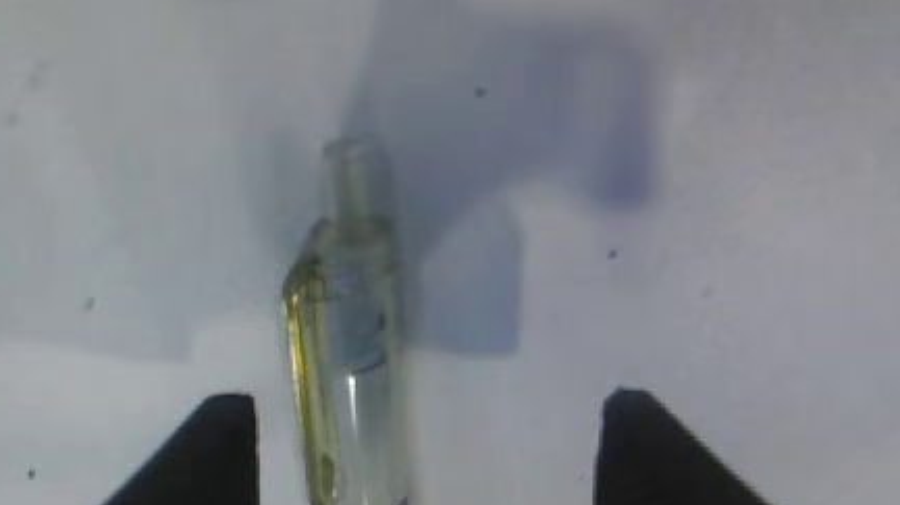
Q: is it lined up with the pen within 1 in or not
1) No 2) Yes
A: 2) Yes
